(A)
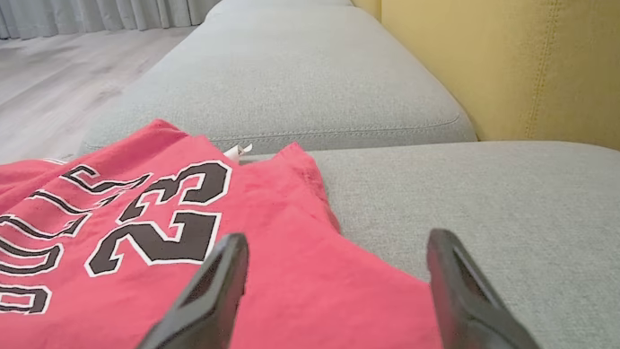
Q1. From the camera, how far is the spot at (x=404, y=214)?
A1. 30 centimeters

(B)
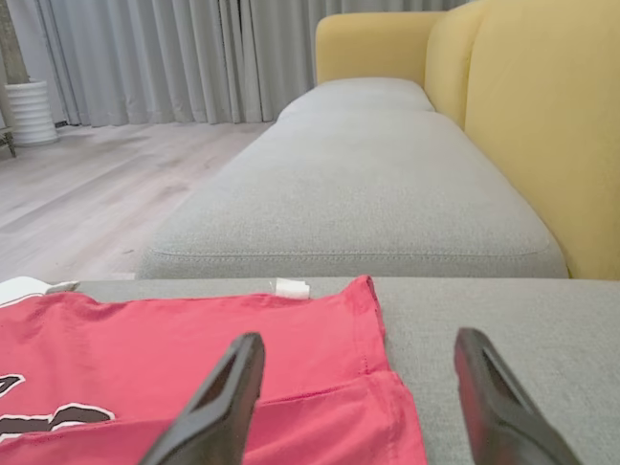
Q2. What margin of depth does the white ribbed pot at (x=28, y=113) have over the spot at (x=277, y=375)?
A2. 283 centimeters

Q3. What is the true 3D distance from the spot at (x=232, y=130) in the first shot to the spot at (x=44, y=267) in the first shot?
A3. 35 centimeters

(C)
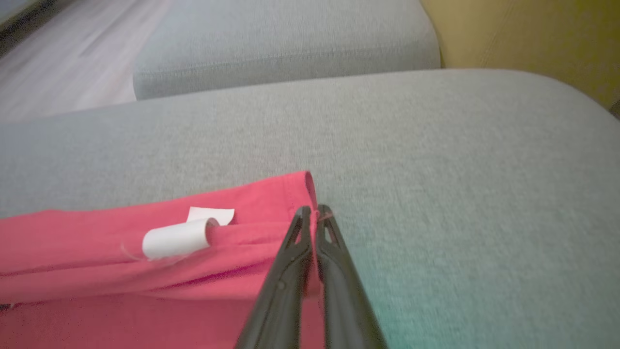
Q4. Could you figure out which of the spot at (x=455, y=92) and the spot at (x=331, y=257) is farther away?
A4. The spot at (x=455, y=92)

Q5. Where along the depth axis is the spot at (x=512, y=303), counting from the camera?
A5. 13 centimeters

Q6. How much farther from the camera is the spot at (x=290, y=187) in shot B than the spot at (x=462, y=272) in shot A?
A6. 62 centimeters

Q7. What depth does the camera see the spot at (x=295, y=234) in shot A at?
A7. 24 centimeters

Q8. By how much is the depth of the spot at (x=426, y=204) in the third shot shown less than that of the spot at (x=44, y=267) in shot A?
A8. 10 centimeters

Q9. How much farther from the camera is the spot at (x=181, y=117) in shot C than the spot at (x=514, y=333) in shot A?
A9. 17 centimeters

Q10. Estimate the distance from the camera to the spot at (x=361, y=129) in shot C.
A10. 21 centimeters

